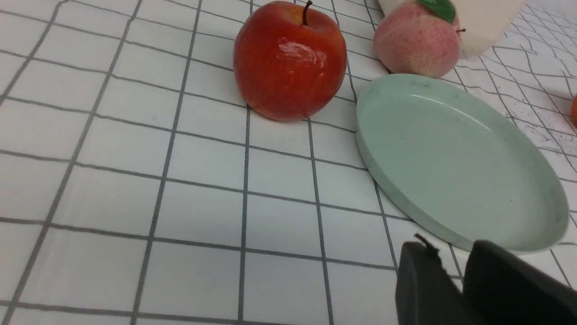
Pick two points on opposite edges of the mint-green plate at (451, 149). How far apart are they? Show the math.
Actual span ≈ 17.8 cm
Edge pixels: (359, 94), (557, 241)
Span in pixels = √((557 - 359)² + (241 - 94)²) = 247 px
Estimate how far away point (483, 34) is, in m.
0.431
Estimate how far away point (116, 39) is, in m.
0.294
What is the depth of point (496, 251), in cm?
10.8
